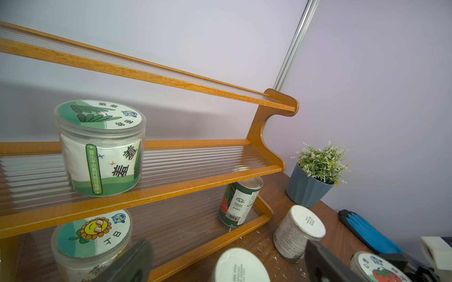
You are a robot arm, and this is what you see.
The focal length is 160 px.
the sunflower jar @ [93, 233] distance (gripper tips) ... 208 millimeters
